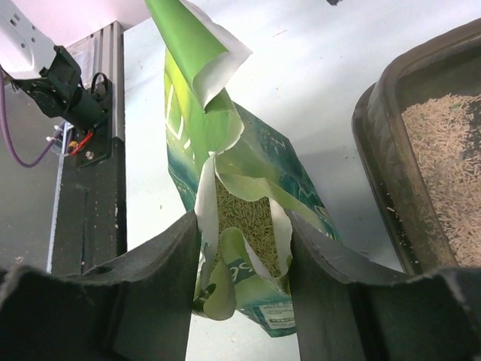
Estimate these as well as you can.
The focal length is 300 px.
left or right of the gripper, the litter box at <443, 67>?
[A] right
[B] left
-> A
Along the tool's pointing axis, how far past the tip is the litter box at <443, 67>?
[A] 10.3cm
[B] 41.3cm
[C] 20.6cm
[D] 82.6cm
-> C
